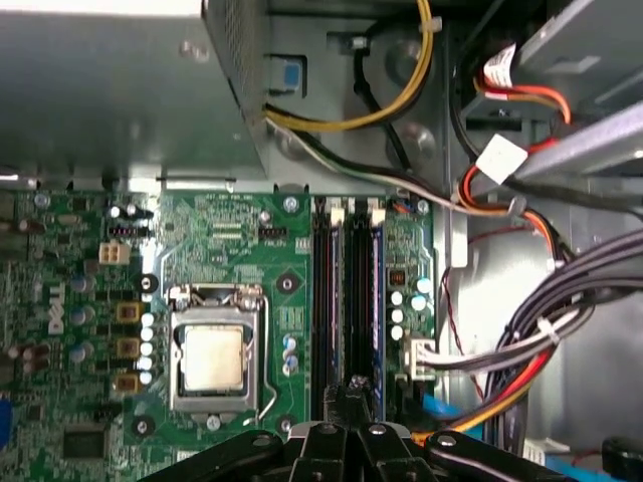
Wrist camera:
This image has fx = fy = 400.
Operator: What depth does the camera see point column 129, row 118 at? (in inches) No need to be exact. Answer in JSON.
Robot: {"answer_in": 5}
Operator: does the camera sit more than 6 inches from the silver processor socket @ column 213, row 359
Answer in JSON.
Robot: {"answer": true}
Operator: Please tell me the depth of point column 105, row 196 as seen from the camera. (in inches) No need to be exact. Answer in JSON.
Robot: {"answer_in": 8}
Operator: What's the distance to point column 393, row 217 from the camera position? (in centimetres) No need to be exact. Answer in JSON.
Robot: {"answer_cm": 22}
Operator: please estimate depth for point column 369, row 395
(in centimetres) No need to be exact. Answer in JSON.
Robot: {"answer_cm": 20}
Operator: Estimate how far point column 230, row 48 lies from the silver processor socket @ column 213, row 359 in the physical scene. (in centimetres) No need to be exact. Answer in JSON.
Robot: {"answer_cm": 15}
